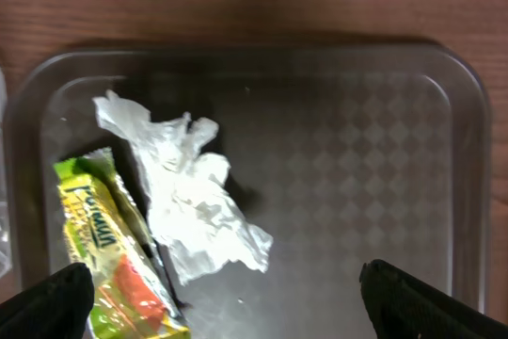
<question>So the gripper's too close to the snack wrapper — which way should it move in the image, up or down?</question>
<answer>Up.</answer>
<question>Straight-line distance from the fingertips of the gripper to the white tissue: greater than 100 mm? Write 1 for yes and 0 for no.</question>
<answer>0</answer>
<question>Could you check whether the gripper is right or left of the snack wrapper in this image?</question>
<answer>Right.</answer>
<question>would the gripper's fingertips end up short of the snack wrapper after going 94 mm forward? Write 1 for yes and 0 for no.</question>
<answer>0</answer>
